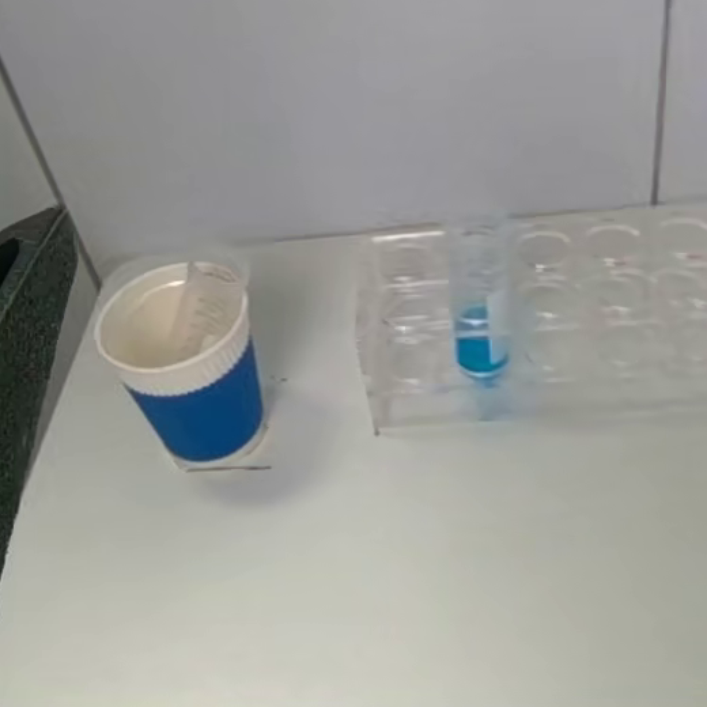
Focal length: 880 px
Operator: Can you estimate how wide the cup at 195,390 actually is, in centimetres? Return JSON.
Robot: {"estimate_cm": 6.9}
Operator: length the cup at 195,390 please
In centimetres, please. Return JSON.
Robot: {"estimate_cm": 11.3}
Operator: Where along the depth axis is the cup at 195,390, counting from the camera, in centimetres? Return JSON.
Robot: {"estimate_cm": 43.7}
